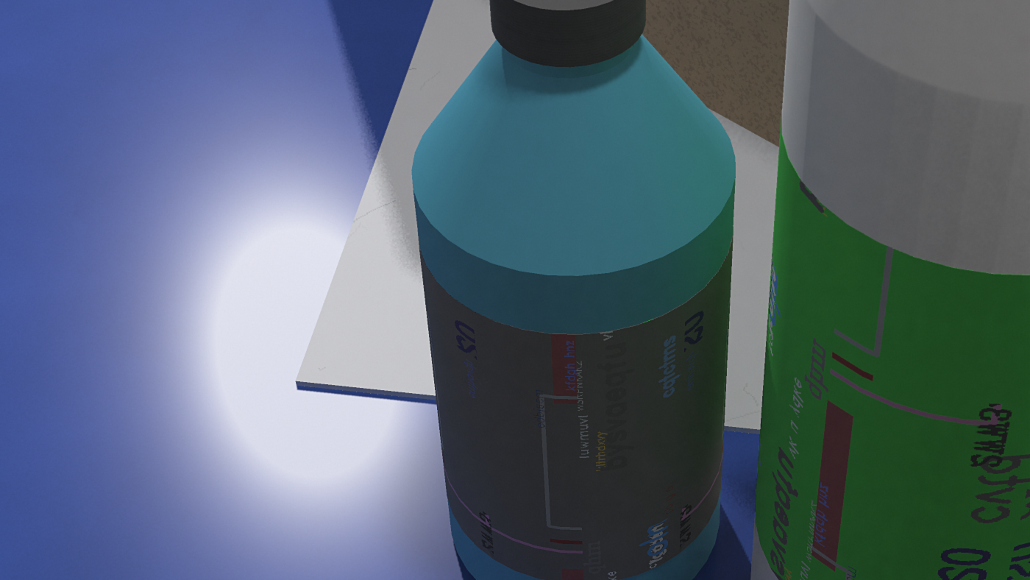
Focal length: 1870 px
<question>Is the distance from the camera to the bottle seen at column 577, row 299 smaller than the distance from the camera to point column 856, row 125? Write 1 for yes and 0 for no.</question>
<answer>0</answer>
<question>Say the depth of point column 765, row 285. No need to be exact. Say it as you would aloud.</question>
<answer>Fifty-two centimetres</answer>
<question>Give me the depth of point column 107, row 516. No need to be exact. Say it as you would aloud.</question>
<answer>Forty-seven centimetres</answer>
